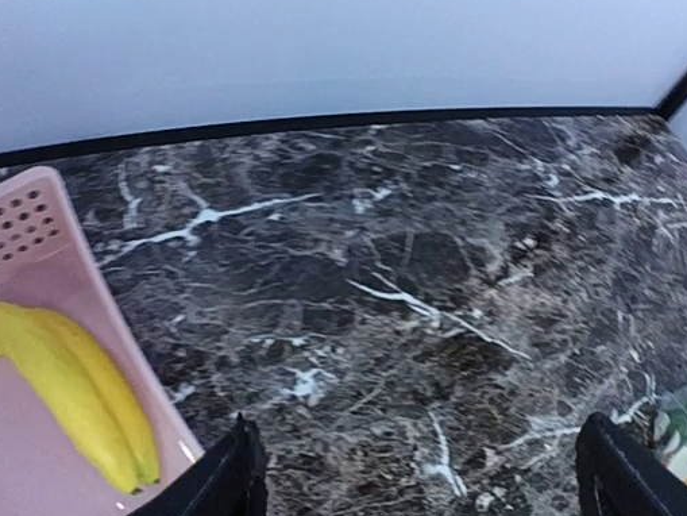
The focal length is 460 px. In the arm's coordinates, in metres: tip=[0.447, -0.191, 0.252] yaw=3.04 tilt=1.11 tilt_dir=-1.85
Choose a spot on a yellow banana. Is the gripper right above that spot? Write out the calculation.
Yellow banana: at (124, 407)
Spot straight below the gripper: (303, 482)
Offset right in the picture ~ -0.120 m
Offset up in the picture ~ 0.026 m
Picture right, in the arm's axes = (cos(yaw), sin(yaw)) = (cos(3.04), sin(3.04)) = (-0.995, 0.101)
Picture up, in the arm's axes = (-sin(yaw), cos(yaw)) = (-0.101, -0.995)
Move = offset right * picture right + offset up * picture up = -0.120 * (-0.995, 0.101) + 0.026 * (-0.101, -0.995) = (0.117, -0.038) m
New position = tip + move = (0.447, -0.191) + (0.117, -0.038) = (0.564, -0.229) m
Distance to move = sqrt(0.117**2 + (-0.038)**2) = 0.123 m
Lined up (within 0.02 m)? 0.123 >= 0.02, so no
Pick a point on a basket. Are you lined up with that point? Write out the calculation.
Basket: at (43, 268)
Spot straight below the gripper: (303, 482)
Offset right in the picture ~ -0.226 m
Offset up in the picture ~ 0.117 m
Picture right, in the arm's axes = (cos(yaw), sin(yaw)) = (cos(3.04), sin(3.04)) = (-0.995, 0.101)
Picture up, in the arm's axes = (-sin(yaw), cos(yaw)) = (-0.101, -0.995)
Move = offset right * picture right + offset up * picture up = -0.226 * (-0.995, 0.101) + 0.117 * (-0.101, -0.995) = (0.213, -0.139) m
New position = tip + move = (0.447, -0.191) + (0.213, -0.139) = (0.660, -0.330) m
Distance to move = sqrt(0.213**2 + (-0.139)**2) = 0.254 m
Lined up (within 0.02 m)? 0.254 >= 0.02, so no
